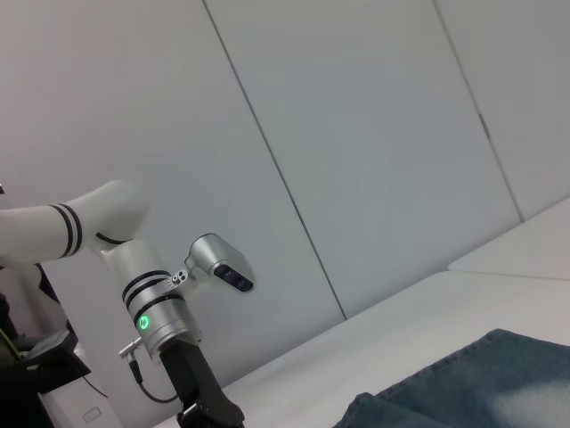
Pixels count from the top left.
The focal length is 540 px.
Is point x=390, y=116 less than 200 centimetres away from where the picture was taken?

yes

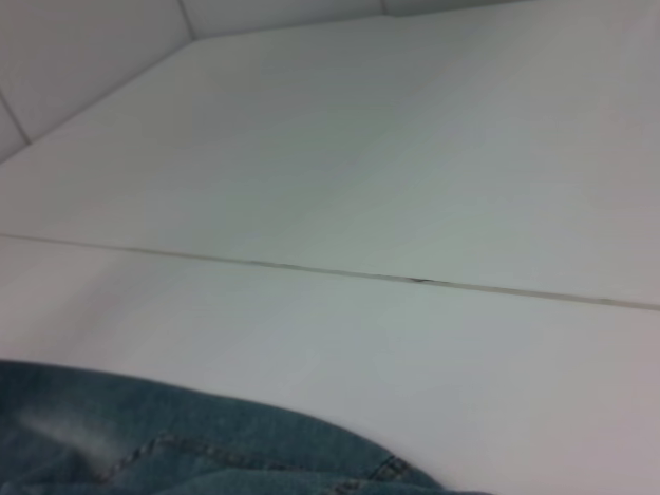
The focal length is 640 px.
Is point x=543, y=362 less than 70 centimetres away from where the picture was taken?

yes

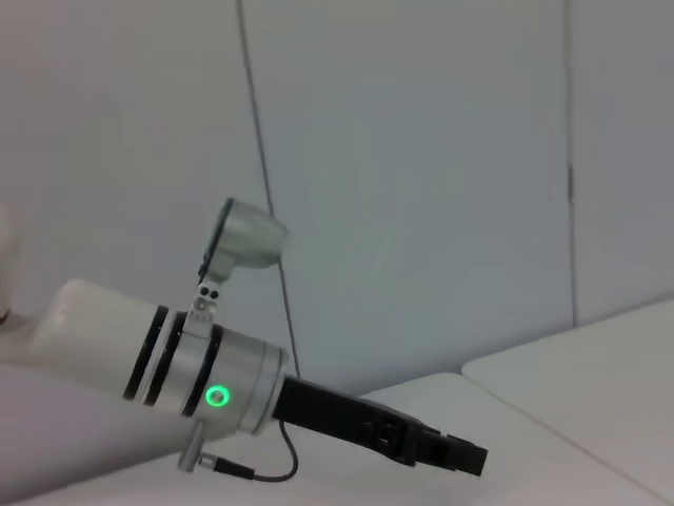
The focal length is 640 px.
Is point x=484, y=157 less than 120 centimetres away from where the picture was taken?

yes

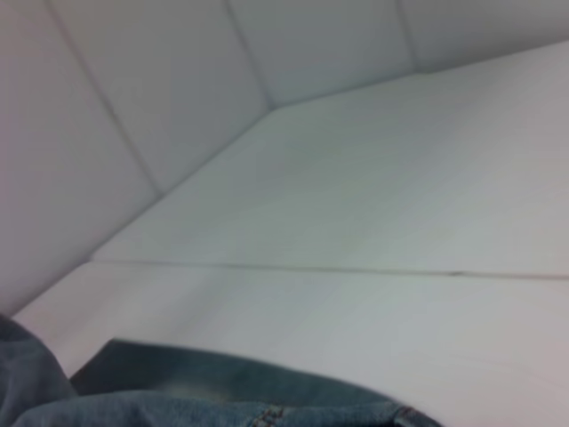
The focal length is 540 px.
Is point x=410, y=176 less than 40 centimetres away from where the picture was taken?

no

